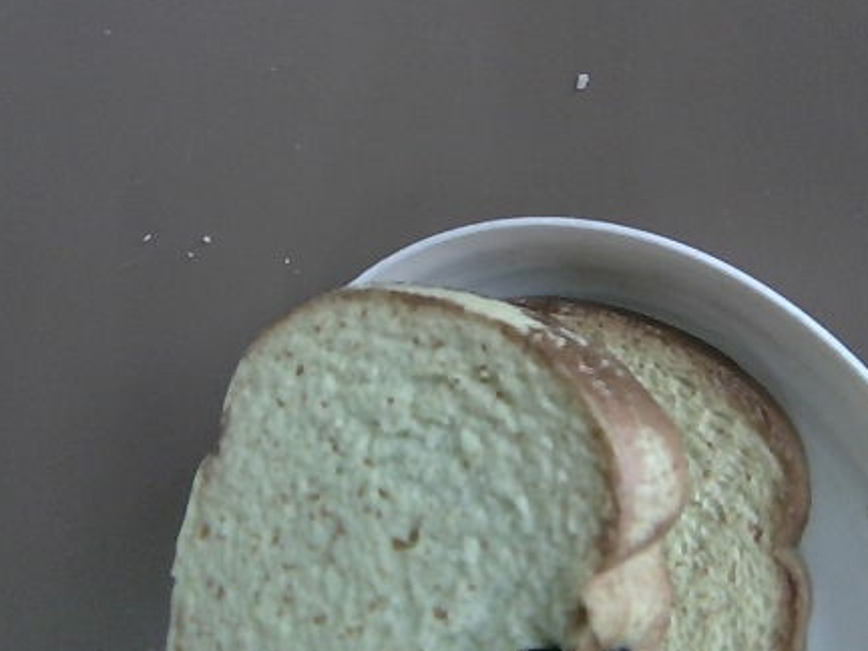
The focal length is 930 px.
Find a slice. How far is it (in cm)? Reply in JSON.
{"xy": [441, 489], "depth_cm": 14.7}
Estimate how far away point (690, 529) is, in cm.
19.6
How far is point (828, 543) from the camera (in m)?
0.212
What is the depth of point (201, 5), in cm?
32.1
